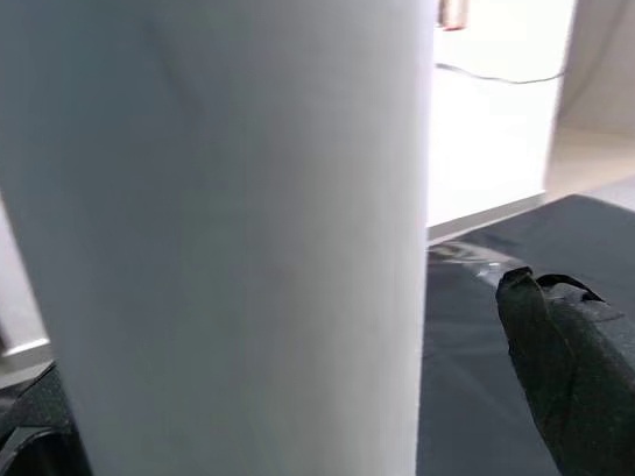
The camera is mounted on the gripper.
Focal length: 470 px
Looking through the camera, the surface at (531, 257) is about fifty-one centimetres away.
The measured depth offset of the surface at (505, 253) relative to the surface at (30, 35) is forty-nine centimetres.
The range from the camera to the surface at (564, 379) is seven centimetres.
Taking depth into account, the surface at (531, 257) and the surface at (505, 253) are three centimetres apart.
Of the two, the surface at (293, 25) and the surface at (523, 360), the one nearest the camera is the surface at (293, 25).
